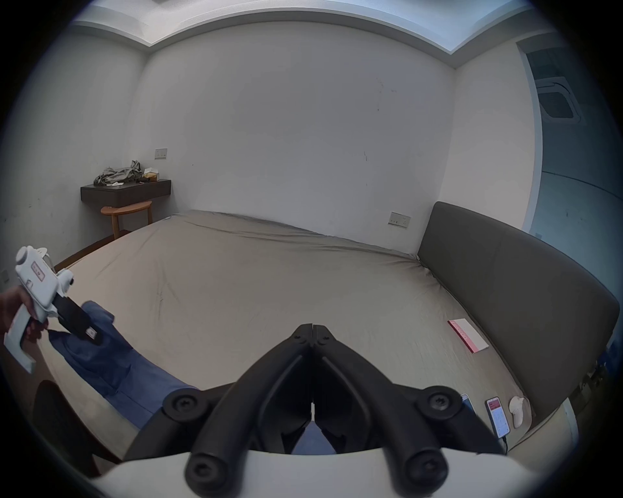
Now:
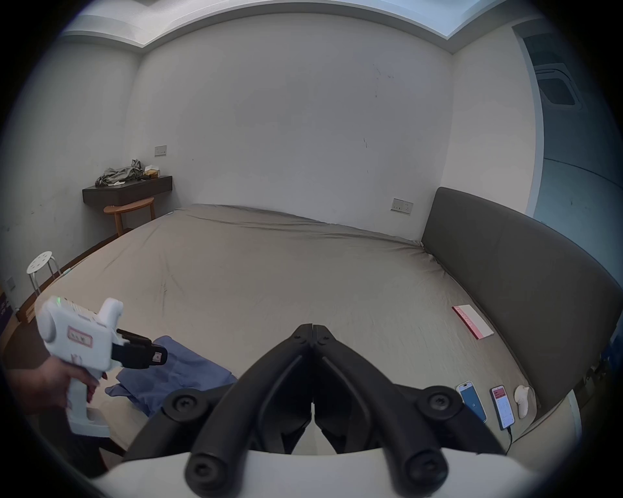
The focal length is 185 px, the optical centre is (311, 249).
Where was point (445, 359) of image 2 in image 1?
[440, 372]
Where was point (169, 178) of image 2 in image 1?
[168, 182]
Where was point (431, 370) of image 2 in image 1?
[427, 384]
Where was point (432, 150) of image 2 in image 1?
[431, 164]
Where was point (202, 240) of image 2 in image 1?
[199, 248]
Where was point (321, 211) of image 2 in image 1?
[319, 222]
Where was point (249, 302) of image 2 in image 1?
[247, 314]
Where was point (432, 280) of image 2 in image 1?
[428, 295]
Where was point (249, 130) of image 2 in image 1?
[250, 138]
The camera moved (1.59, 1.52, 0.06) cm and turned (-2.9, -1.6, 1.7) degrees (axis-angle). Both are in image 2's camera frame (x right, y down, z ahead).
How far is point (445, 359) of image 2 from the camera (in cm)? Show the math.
Match in image 1: (440, 372)
Lens distortion: too large to triangulate
Estimated depth ~ 40.3 cm
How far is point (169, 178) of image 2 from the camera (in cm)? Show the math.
Match in image 1: (168, 182)
Lens distortion: too large to triangulate
Estimated depth ~ 128.4 cm
